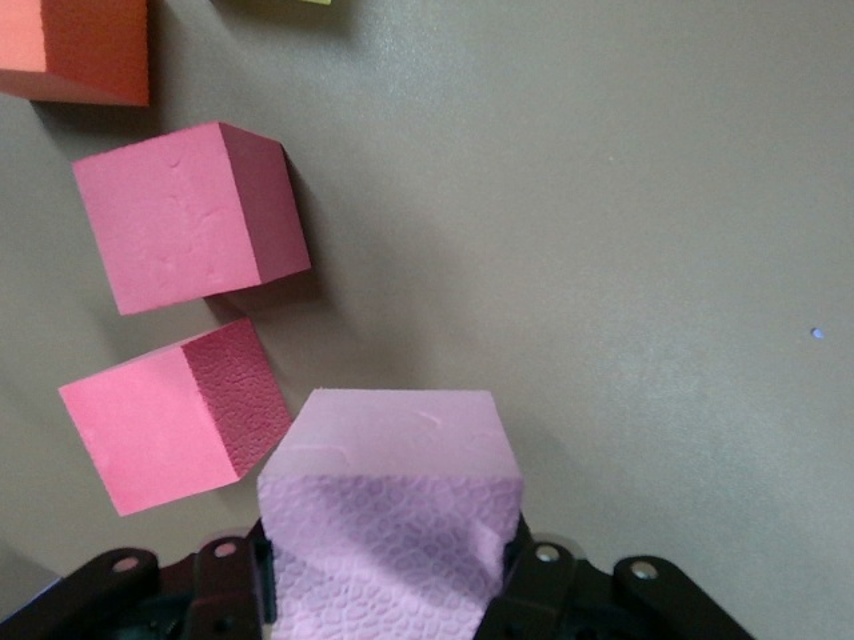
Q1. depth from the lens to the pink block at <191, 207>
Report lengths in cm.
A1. ~18.8 centimeters

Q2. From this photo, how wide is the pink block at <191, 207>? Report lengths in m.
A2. ~0.079 meters

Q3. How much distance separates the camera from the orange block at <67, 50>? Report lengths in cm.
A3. ~19.2 centimeters

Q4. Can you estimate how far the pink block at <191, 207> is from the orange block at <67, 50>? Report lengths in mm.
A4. ~77 millimeters

